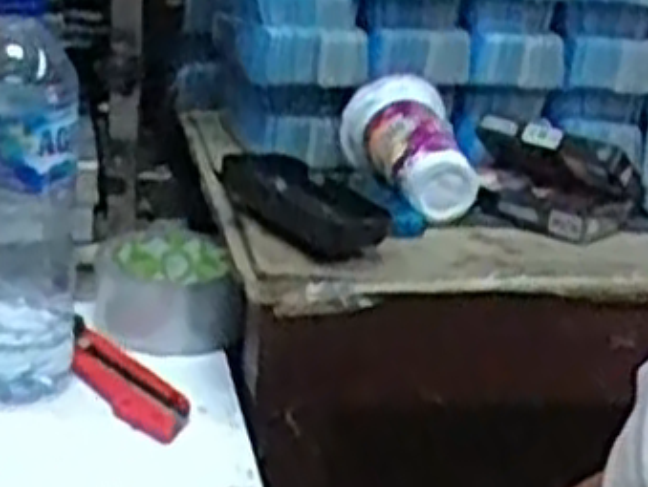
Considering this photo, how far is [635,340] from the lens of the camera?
75.4cm

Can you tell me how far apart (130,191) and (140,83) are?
0.247 feet

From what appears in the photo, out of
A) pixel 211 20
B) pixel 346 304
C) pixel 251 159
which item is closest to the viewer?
pixel 346 304

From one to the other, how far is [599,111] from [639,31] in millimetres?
62

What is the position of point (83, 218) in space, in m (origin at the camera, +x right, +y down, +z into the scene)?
(-0.149, -0.015, 0.867)

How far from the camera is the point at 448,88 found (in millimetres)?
907

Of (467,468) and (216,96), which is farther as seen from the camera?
(216,96)

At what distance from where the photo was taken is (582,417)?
2.467ft

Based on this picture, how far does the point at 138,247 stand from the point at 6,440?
175 mm

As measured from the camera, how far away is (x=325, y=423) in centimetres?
72.7

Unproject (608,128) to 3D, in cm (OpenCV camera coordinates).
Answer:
(18.9, -7.6, 92.5)

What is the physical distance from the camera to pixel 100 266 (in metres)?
0.846

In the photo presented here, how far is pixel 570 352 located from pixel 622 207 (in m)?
0.142

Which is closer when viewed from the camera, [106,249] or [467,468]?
[467,468]

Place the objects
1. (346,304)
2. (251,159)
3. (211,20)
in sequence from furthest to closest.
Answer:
(211,20), (251,159), (346,304)

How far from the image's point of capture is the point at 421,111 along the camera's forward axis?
866 millimetres

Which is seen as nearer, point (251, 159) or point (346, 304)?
point (346, 304)

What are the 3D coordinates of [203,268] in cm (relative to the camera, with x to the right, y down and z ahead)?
(-7.6, 1.6, 88.0)

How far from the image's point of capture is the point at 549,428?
74.4 cm

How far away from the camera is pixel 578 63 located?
36.61 inches

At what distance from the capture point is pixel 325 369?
0.718 meters

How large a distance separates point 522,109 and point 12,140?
37.3 cm
